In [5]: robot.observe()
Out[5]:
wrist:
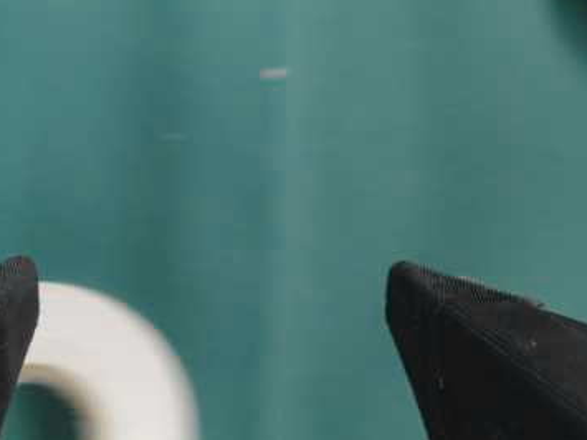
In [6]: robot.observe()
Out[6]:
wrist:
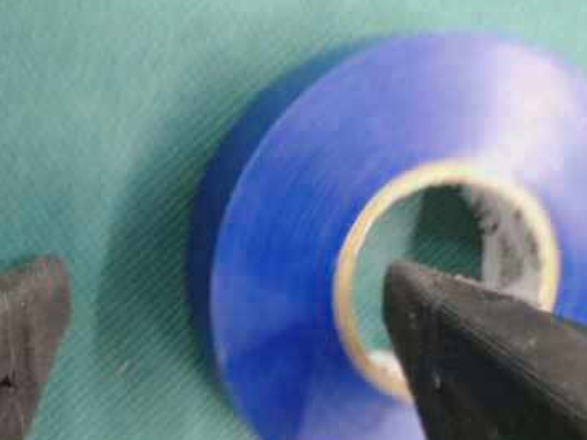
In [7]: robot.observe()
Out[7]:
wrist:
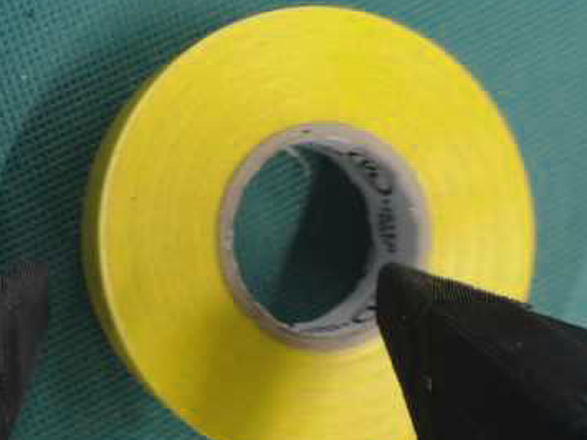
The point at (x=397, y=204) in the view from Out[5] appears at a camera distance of 11.5 inches.
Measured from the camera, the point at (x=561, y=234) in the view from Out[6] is 6.3 inches away.
